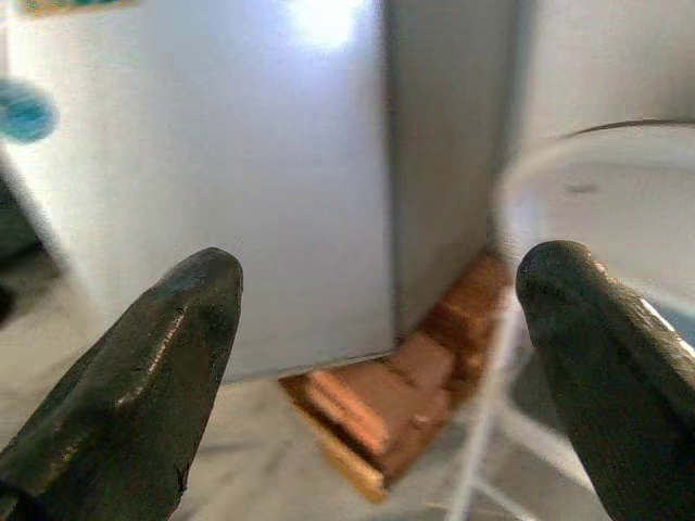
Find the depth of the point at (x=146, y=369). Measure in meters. Somewhere near 0.062 m.
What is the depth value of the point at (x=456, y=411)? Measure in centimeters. That's 87.5 cm.
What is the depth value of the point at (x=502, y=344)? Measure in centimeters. Looks like 51.3 cm.
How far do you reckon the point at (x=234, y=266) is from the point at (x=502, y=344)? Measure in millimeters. I'd say 477 mm.
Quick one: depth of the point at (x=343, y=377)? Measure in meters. The point at (x=343, y=377) sits about 0.788 m away.
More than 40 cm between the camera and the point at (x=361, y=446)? Yes
